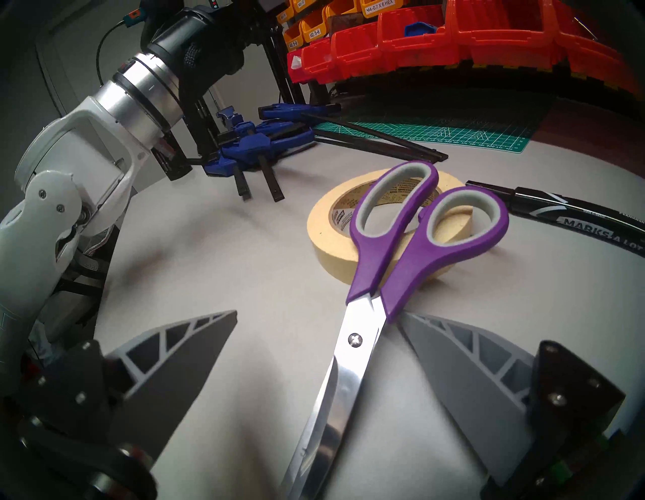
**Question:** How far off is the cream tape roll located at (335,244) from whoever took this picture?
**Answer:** About 6.1 inches

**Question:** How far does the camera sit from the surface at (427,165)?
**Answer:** About 5.7 inches

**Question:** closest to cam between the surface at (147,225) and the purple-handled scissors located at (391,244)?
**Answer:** The purple-handled scissors located at (391,244)

